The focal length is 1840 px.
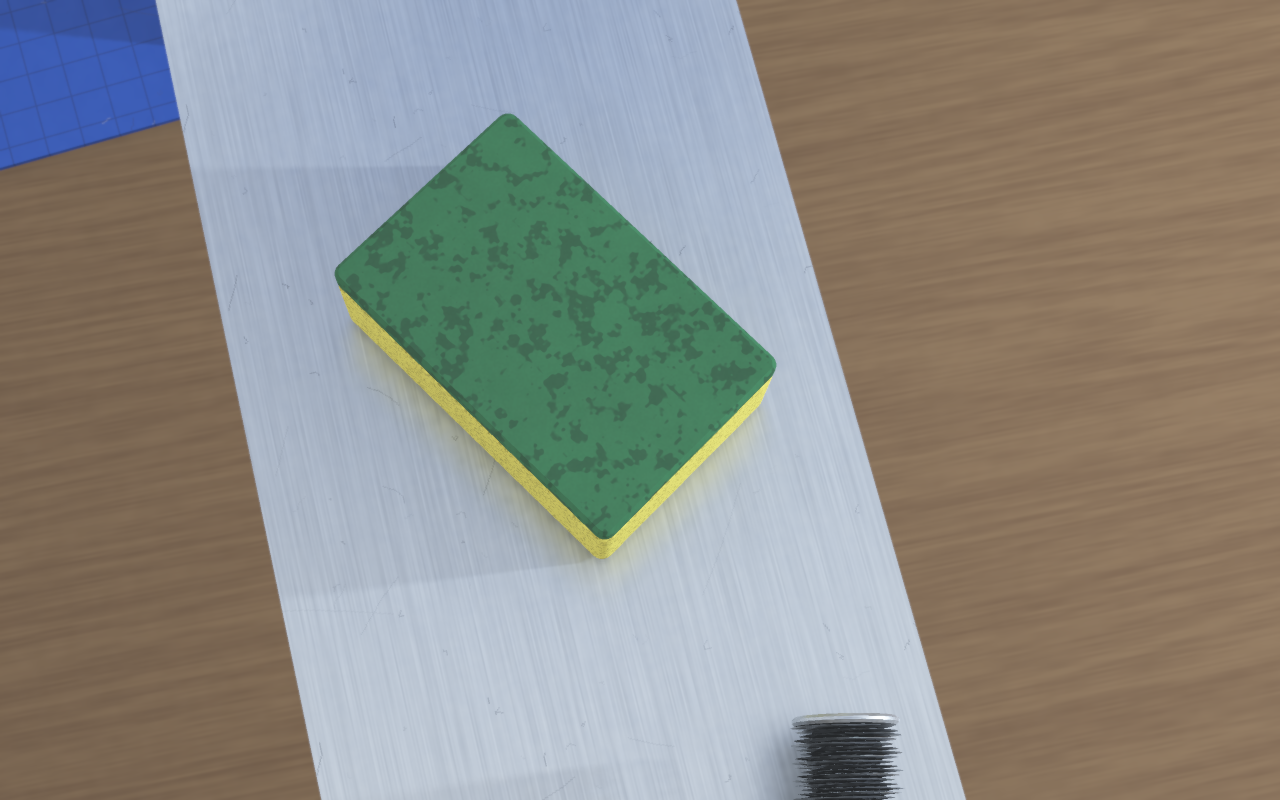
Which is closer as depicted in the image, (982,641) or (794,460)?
(794,460)

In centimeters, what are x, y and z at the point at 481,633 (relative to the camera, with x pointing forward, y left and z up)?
(45.9, 4.0, -5.8)

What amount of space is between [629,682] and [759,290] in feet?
0.354

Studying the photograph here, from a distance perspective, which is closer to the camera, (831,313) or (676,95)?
(676,95)

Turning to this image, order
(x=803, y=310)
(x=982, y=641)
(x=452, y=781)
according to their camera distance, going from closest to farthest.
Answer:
(x=452, y=781)
(x=803, y=310)
(x=982, y=641)

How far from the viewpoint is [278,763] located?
69.1 centimetres

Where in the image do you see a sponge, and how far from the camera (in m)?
[554,334], 0.442 m

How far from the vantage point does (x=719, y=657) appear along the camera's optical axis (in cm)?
46.0

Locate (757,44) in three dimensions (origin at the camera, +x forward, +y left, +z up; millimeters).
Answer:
(771, -49, 149)

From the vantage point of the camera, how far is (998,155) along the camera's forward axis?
76.3 cm

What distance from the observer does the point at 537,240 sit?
44.7 cm

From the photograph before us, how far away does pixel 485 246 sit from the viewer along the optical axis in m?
0.446

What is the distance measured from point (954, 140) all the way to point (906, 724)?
0.365 m

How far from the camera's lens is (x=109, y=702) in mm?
694

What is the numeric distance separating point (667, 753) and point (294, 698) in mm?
281

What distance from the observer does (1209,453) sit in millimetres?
736

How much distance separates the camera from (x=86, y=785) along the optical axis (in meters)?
0.686

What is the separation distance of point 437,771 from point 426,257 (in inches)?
4.94
